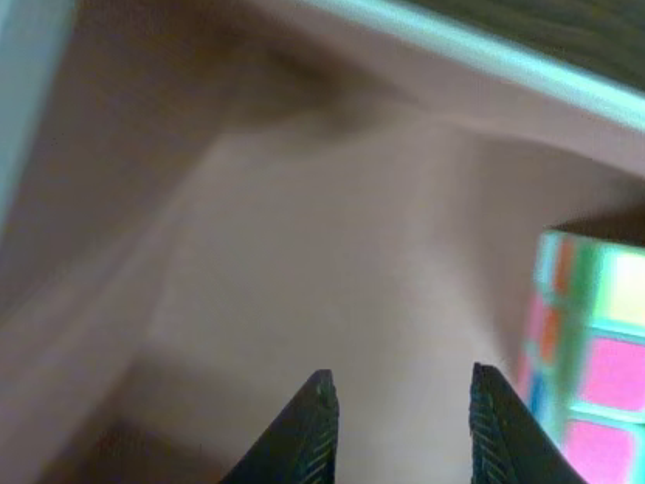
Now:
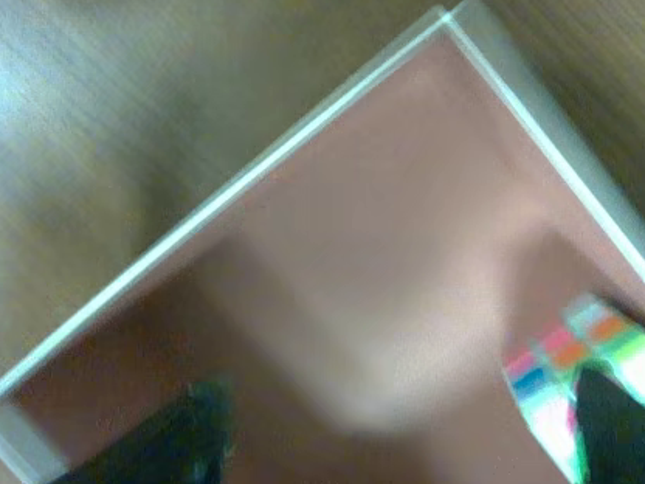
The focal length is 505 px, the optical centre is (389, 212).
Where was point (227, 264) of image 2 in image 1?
[152, 418]
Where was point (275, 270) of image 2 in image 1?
[213, 403]
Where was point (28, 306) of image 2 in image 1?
out of view
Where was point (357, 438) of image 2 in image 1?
out of view
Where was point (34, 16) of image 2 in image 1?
out of view
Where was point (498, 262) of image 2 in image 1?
[493, 274]
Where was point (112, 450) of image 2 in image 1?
on the gripper
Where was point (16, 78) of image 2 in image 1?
out of view
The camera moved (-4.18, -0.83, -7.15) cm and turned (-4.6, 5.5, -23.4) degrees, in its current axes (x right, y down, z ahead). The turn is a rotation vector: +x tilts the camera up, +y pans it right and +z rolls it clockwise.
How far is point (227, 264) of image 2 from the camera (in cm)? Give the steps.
Same point in image 1: (152, 418)
Lens distortion: small
With the camera's turn undone = (152, 418) rotated by (4.6, -5.5, 23.4) degrees = (39, 260)
Disparity in x = 39 - 227 = -188 px
Pixels from centre = 39 - 389 = -350 px
Depth = (focal length * move right - pixels from centre * move ahead) / disparity = (505 * (-4.18) - (-350) * (-7.15)) / (-188) = (-2110.9 - 2502.5) / (-188) = -4613.4 / (-188) = 24.5 cm
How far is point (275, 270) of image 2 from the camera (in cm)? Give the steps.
Same point in image 1: (213, 403)
Lens distortion: small
With the camera's turn undone = (213, 403) rotated by (4.6, -5.5, 23.4) degrees = (106, 270)
Disparity in x = 106 - 275 = -169 px
Pixels from centre = 106 - 389 = -283 px
Depth = (focal length * move right - pixels from centre * move ahead) / disparity = (505 * (-4.18) - (-283) * (-7.15)) / (-169) = (-2110.9 - 2023.45) / (-169) = -4134.35 / (-169) = 24.5 cm
